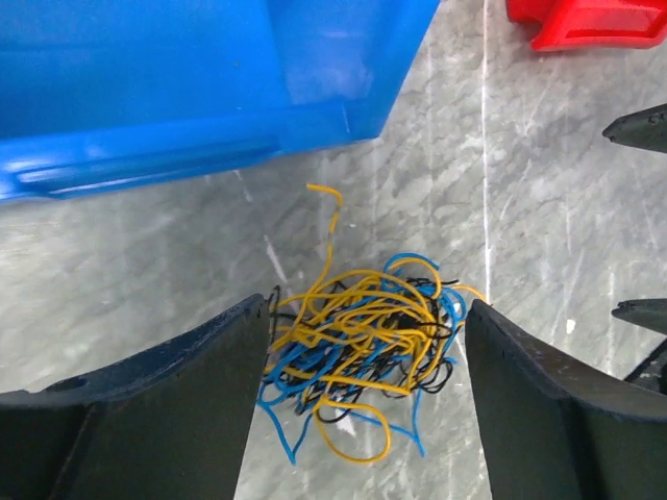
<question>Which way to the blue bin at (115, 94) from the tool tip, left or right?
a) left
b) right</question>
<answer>a</answer>
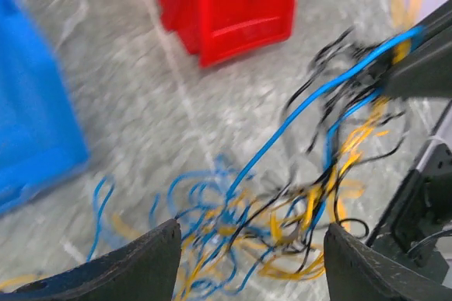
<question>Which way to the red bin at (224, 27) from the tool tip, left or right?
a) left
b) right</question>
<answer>a</answer>
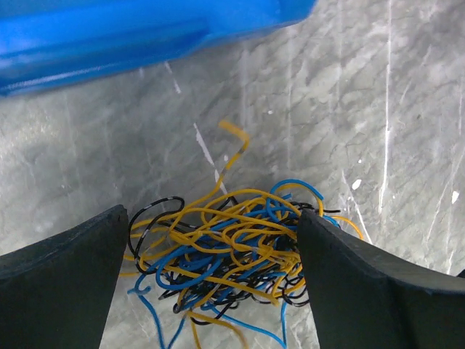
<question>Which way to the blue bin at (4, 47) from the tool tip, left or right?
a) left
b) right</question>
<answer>a</answer>
